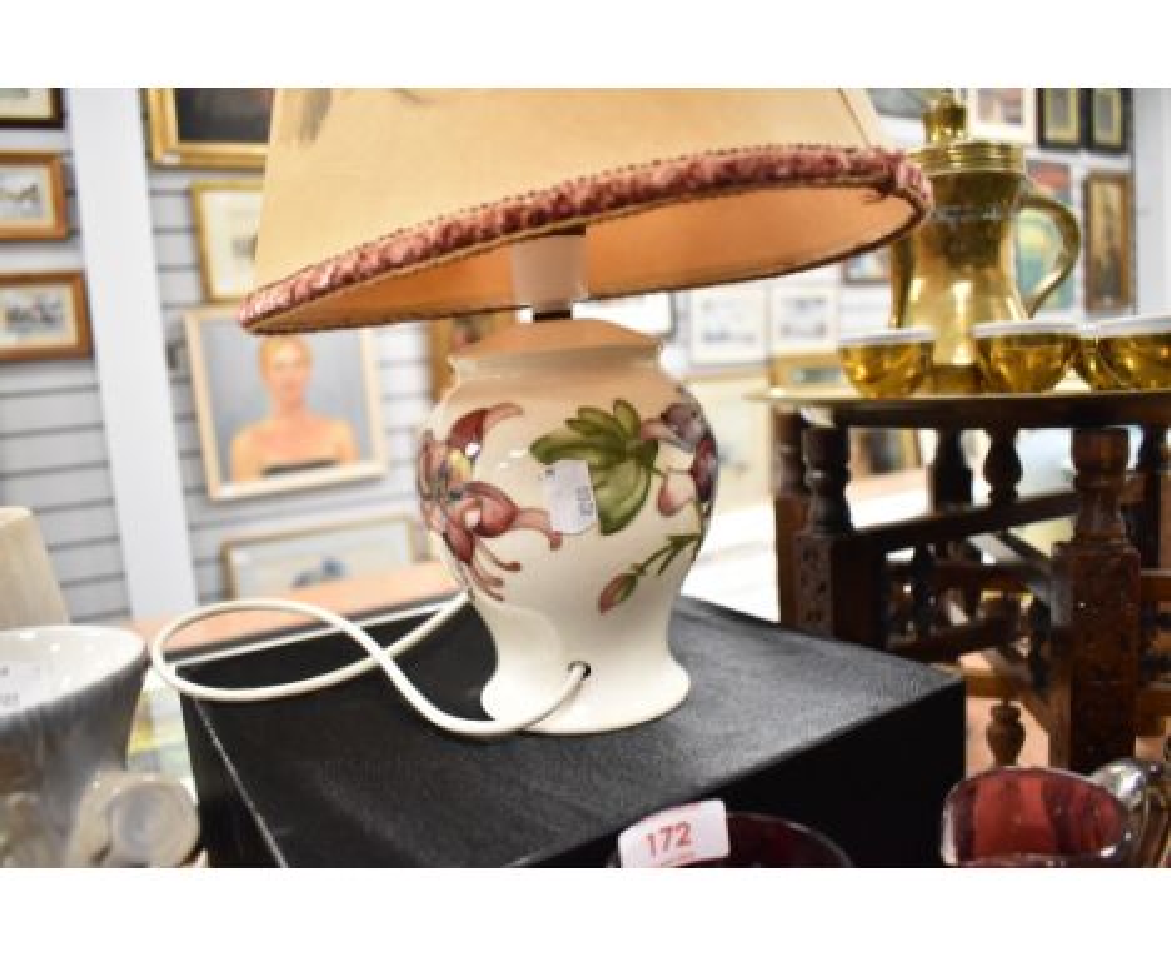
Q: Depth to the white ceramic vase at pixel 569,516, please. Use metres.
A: 0.676
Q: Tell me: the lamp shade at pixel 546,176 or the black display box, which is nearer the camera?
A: lamp shade
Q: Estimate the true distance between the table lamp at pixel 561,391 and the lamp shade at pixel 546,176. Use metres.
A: 0.149
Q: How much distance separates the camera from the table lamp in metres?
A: 0.683
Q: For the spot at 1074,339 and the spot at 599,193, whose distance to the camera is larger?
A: spot at 1074,339
